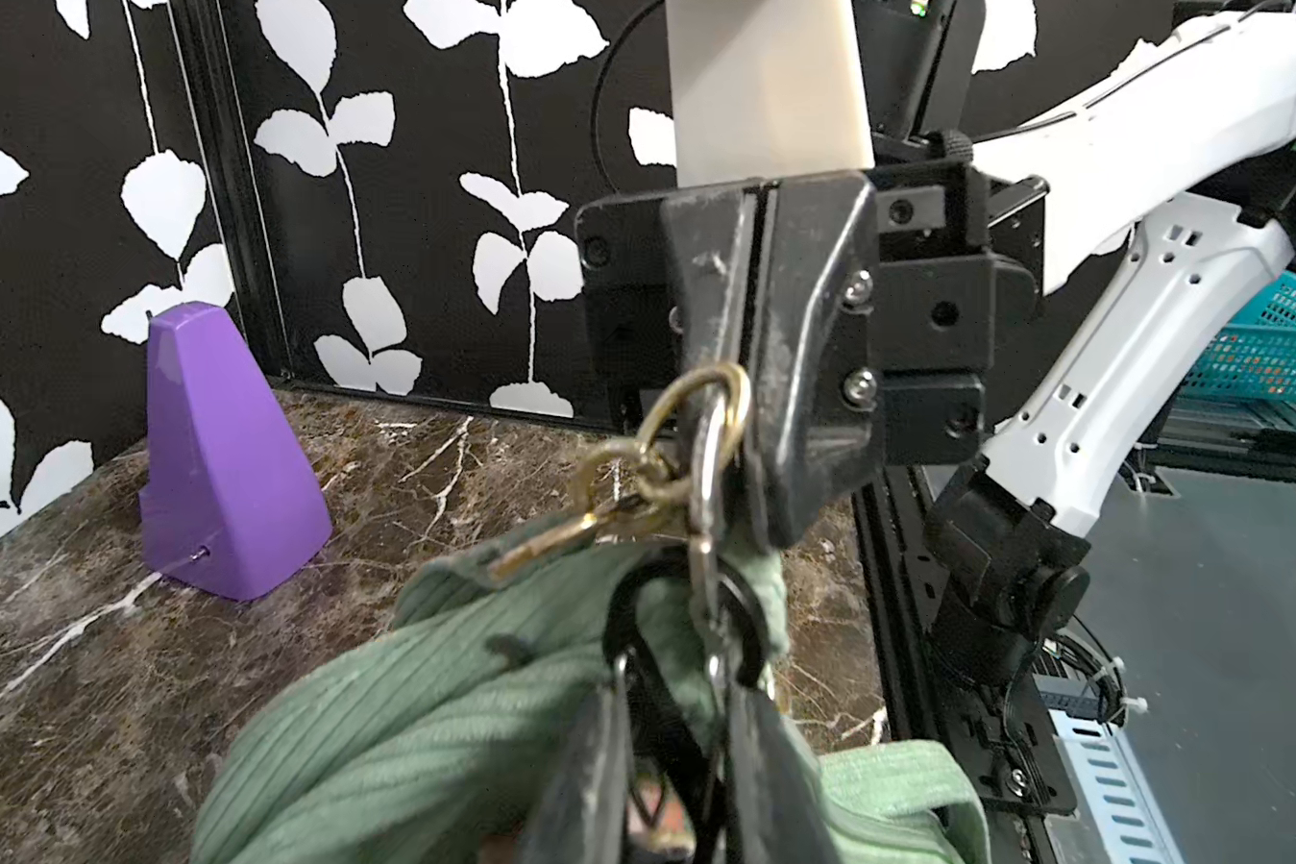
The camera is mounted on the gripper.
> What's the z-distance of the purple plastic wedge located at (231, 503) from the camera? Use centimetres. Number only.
46.3
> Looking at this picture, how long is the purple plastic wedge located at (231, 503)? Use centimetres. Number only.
18.4
